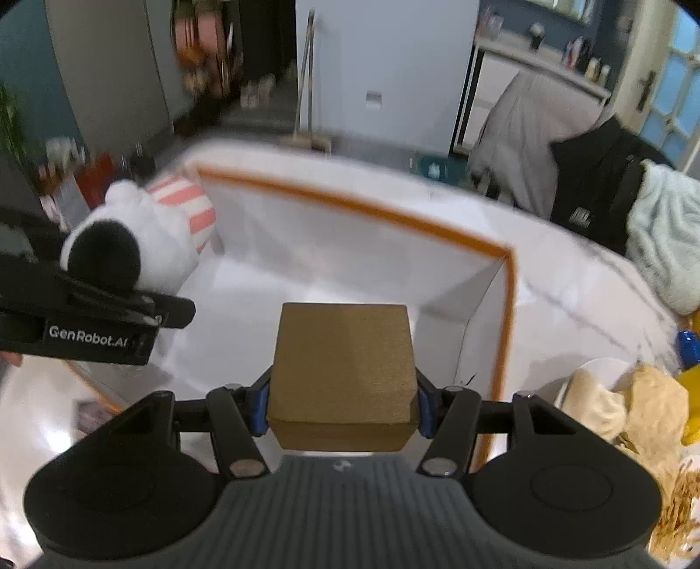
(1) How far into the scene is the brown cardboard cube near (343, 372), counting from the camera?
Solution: 11.6 cm
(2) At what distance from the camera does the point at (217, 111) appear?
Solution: 134.9 cm
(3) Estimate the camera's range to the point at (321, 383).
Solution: 11.3 cm
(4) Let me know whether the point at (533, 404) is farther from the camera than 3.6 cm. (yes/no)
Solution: yes
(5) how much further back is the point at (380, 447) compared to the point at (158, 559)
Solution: 9.4 cm
